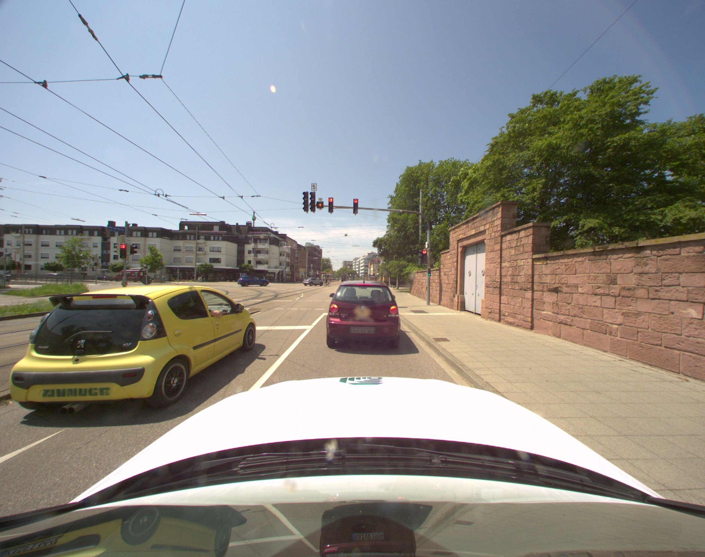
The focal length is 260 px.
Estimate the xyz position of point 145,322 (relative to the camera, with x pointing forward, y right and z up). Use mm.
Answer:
(3112, -2501, -537)

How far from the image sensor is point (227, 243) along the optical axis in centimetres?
6642

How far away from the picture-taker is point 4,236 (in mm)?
62258

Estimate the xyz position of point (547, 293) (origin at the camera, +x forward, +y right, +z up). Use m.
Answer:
(6.45, 4.65, -0.41)

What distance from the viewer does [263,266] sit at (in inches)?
2742

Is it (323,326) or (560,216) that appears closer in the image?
(323,326)

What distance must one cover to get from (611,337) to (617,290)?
2.79ft

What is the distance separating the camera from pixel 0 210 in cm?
2733

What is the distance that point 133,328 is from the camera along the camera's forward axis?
10.1 feet

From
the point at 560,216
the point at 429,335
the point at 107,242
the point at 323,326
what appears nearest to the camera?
the point at 429,335

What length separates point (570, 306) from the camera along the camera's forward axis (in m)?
5.72

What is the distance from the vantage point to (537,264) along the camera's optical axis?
680 centimetres

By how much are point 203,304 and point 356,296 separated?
3.48 m

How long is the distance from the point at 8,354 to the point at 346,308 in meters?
6.52

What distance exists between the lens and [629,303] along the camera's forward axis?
14.8ft

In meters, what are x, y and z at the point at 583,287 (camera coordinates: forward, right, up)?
(5.40, 4.63, -0.22)

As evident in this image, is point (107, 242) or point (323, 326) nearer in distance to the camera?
point (323, 326)

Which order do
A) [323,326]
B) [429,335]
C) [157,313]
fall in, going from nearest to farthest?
[157,313] → [429,335] → [323,326]

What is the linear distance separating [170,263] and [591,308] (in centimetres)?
7926

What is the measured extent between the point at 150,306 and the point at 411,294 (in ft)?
69.9

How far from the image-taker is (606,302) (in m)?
4.90

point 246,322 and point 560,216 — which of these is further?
point 560,216

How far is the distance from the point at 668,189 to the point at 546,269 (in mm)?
12603
